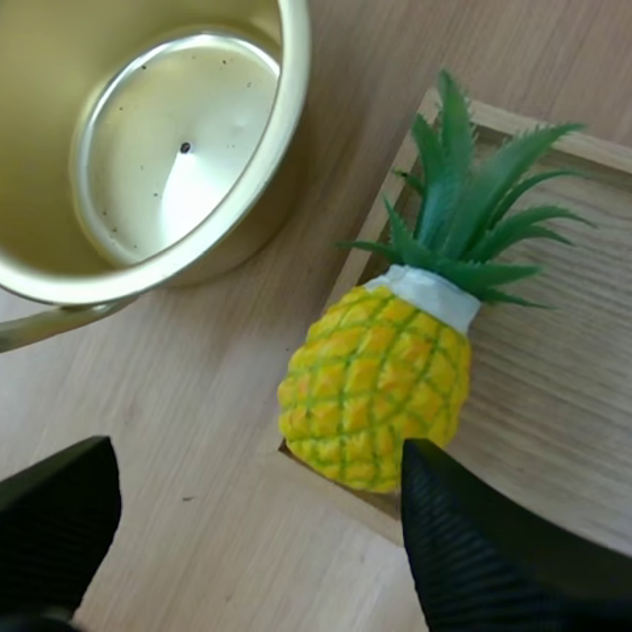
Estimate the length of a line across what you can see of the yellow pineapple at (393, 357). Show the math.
True size ≈ 12.1 cm
Opposite edges: (327, 477), (517, 137)
Size in pixels = √((517 − 327)² + (477 − 137)²) = 389 px
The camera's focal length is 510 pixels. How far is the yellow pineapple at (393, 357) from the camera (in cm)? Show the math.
Depth = focal length × true size ÷ size in pixels = 510 × 12.1 ÷ 389 = 15.9 cm
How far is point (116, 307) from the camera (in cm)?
18.8
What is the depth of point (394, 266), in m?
0.170
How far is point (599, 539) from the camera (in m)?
0.178
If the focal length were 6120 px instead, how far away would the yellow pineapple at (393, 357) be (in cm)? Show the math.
Depth = focal length × true size ÷ size in pixels = 6120 × 12.1 ÷ 389 = 190.4 cm
